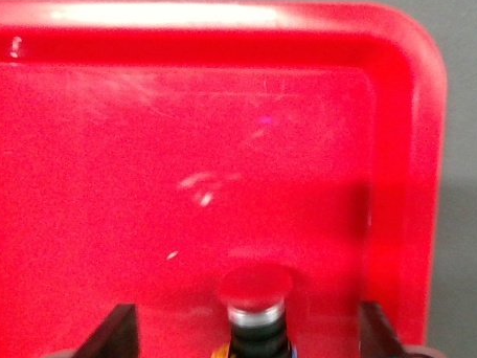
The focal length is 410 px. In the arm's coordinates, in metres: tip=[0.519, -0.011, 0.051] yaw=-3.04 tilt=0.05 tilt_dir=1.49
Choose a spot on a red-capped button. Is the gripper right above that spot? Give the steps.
Red-capped button: pixel (256, 341)
Going straight down, the gripper lands at: (255, 289)
Gap right in the image ≈ 0.001 m
Gap up in the image ≈ -0.022 m
Image right, in the arm's axes = (cos(yaw), sin(yaw)) = (cos(-3.04), sin(-3.04)) = (-0.995, -0.101)
Image up, in the arm's axes = (-sin(yaw), cos(yaw)) = (0.101, -0.995)
Move = gap right · image right + gap up · image up = 0.001 · (-0.995, -0.101) + (-0.022) · (0.101, -0.995) = (-0.003, 0.022) m
Target = tip + move = (0.519, -0.011) + (-0.003, 0.022) = (0.516, 0.011) m
Distance to move = √((-0.003)² + 0.022²) = 0.022 m
Lined up (within 0.02 m)? 0.022 ≥ 0.02, so no
